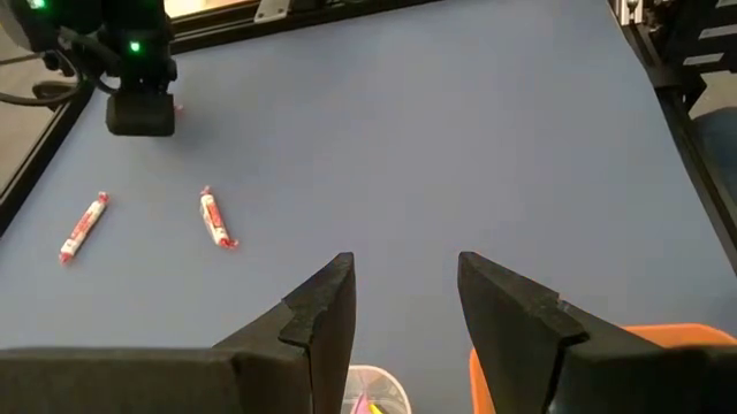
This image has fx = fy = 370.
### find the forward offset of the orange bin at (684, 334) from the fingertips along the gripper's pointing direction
roughly 5.3 cm

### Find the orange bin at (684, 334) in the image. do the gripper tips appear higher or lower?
higher

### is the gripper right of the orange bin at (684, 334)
no

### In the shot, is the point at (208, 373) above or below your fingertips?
below

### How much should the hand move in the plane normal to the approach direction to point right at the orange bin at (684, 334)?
right 14.3 cm and down 6.3 cm

